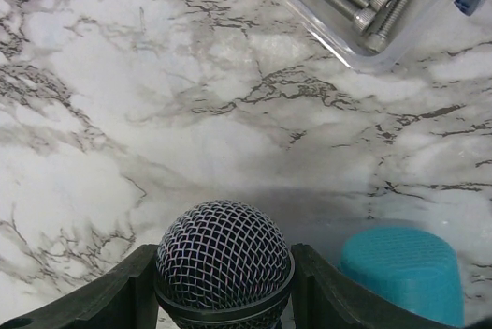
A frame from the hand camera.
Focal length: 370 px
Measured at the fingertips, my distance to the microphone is four centimetres.
